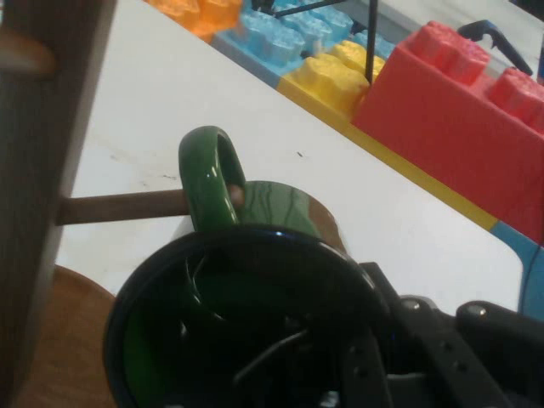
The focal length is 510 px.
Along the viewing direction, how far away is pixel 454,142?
32.3 in
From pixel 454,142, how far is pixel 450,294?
16.1 in
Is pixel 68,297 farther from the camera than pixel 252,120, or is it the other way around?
pixel 252,120
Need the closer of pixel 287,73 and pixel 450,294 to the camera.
pixel 450,294
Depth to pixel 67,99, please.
5.6 in
